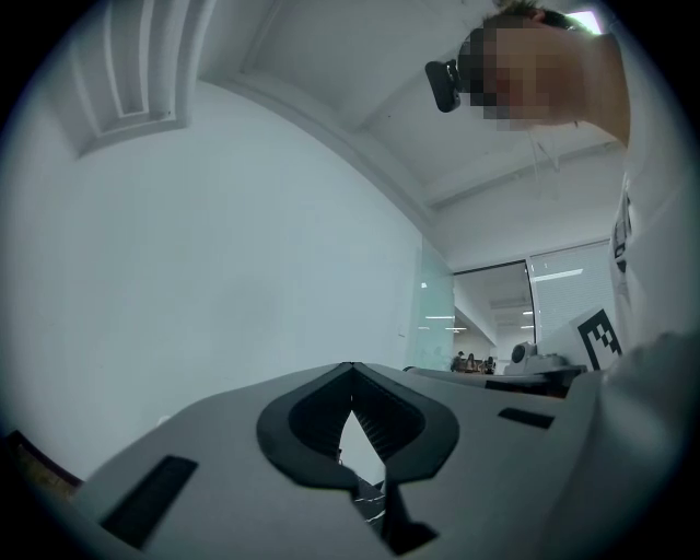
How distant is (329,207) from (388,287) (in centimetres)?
68.1

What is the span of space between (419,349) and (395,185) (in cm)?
180.8

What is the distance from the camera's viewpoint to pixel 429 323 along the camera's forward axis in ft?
4.53

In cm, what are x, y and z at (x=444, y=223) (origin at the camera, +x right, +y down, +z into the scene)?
(143.2, -86.9, 223.2)

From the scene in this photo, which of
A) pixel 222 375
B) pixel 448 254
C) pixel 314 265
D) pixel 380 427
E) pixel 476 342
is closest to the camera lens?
pixel 380 427

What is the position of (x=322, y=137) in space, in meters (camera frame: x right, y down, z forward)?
(-0.256, -1.310, 1.212)

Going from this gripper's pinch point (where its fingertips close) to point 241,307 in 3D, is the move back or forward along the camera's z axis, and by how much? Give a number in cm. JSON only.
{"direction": "forward", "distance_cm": 49.1}

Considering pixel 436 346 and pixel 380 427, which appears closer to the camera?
pixel 380 427

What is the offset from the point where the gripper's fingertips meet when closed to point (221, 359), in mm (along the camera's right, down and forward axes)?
(-513, 255, 404)

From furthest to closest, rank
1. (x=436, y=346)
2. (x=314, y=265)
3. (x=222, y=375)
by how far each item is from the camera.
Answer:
1. (x=436, y=346)
2. (x=314, y=265)
3. (x=222, y=375)

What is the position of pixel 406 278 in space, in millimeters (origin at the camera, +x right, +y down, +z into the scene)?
(472, -20, 1345)

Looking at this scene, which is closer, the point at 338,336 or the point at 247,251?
the point at 247,251

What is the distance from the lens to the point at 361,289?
101.7cm

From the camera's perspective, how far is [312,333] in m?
0.78

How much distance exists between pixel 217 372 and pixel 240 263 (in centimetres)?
45.6

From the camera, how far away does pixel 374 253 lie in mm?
1145

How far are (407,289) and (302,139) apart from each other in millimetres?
1387

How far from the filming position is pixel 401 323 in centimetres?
121.3

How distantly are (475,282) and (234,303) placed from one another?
389.0 cm

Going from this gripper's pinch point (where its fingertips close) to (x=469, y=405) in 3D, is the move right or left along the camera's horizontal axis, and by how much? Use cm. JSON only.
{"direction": "right", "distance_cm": 4.7}

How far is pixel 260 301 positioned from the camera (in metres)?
0.65

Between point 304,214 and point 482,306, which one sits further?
point 482,306

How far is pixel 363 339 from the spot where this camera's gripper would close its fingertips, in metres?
0.91

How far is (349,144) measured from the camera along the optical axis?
1399 millimetres

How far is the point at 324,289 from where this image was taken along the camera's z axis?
0.86 meters

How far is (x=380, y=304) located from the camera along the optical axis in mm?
1098

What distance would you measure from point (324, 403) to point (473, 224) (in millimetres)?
2574
